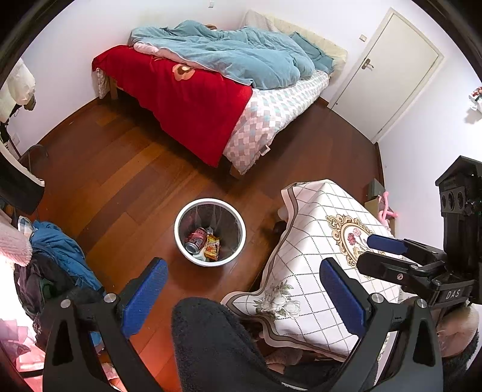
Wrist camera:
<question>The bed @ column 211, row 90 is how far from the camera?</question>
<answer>705 mm</answer>
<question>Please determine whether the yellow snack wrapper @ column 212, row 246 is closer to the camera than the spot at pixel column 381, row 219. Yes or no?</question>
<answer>Yes</answer>
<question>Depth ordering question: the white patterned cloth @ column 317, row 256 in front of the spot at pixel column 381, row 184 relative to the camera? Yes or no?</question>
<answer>Yes</answer>
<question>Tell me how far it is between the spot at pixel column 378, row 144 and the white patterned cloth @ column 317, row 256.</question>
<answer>2577 mm</answer>
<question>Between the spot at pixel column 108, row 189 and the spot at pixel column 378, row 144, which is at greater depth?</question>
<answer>The spot at pixel column 378, row 144</answer>
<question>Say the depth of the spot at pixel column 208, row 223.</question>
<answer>781 mm</answer>
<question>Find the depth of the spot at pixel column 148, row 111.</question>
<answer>1157 mm</answer>
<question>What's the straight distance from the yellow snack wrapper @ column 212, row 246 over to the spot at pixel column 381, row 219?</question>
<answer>1186 mm</answer>
